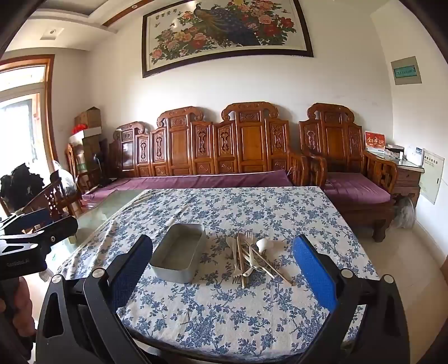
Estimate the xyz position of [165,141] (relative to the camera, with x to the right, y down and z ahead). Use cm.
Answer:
(-60.3, -49.2, 166.9)

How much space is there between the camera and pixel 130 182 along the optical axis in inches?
62.91

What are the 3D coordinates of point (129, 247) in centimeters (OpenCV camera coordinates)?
(-33.8, 21.2, 53.2)

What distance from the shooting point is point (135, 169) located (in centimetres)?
179.1

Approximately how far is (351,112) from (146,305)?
197.7 centimetres

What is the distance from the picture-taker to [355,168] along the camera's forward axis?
128.8 cm

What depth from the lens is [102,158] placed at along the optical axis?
1.768 metres

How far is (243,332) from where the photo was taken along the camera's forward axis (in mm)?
257

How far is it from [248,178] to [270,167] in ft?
0.900

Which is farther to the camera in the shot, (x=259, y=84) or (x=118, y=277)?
(x=259, y=84)

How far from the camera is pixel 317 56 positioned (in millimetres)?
1108

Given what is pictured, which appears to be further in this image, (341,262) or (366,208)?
(366,208)

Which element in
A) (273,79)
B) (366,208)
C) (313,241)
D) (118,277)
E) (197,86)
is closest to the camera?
(118,277)

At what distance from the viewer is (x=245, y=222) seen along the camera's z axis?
63.7 centimetres

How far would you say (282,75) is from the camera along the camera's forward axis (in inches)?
50.35

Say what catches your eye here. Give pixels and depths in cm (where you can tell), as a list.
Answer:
- framed floral painting [224, 31]
- white spoon [265, 245]: 47.6 cm
- table [280, 202]: 75.3 cm
- carved wooden bench [224, 145]: 155.3 cm

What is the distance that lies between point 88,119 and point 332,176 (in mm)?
2754

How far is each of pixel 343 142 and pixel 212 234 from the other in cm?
148.7
